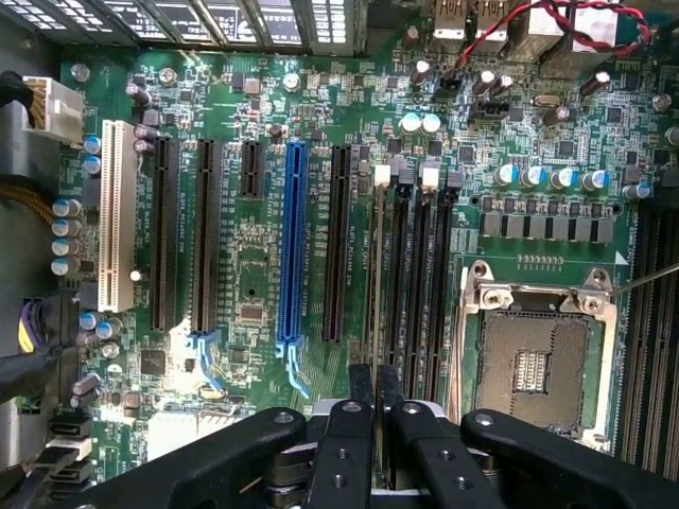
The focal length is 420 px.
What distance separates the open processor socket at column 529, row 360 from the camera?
~19.6 centimetres
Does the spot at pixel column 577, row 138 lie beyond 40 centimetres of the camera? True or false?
false
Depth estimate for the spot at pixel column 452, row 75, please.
~17.1 centimetres
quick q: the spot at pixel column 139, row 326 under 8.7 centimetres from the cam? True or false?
false
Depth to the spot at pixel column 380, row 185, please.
~17.9 centimetres
